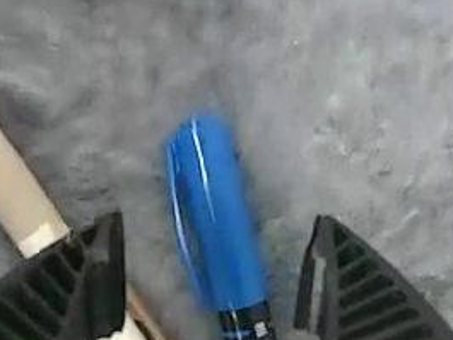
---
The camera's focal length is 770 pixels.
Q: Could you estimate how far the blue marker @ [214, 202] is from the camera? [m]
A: 0.159
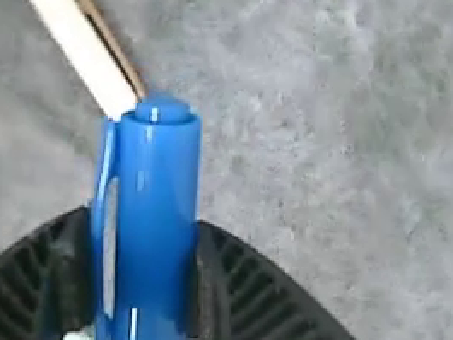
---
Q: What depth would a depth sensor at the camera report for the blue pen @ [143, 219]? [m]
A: 0.124
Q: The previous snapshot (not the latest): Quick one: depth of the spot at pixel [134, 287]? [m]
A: 0.167
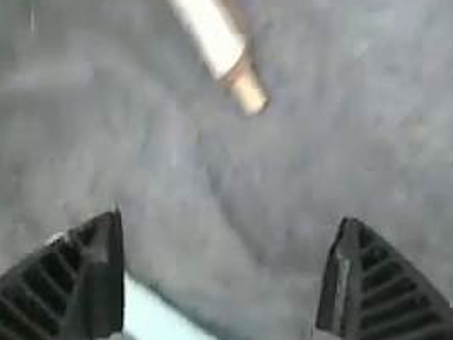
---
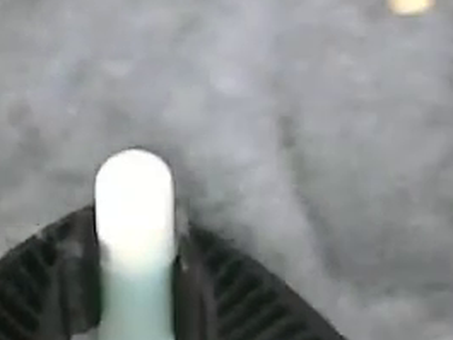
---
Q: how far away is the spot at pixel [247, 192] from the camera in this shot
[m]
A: 0.119
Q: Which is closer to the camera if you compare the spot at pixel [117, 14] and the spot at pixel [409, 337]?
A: spot at pixel [117, 14]
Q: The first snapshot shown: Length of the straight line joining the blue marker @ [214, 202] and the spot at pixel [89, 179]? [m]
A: 0.029
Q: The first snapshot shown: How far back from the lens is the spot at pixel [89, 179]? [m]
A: 0.166
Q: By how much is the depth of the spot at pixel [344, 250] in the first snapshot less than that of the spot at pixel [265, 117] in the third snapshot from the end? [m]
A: 0.105
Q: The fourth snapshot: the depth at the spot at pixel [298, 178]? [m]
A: 0.119
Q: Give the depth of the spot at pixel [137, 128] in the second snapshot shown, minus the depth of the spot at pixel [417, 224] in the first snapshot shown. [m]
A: -0.052
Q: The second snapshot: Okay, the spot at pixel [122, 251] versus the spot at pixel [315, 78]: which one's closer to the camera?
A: spot at pixel [122, 251]
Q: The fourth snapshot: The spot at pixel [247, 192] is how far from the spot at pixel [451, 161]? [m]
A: 0.032
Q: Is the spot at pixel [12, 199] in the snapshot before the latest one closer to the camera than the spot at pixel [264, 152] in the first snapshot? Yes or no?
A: No
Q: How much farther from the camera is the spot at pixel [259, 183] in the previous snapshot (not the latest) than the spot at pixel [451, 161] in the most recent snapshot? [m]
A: 0.090
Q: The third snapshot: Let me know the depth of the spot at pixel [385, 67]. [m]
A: 0.213
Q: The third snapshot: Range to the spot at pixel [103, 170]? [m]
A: 0.205
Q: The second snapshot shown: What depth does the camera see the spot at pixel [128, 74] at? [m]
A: 0.223
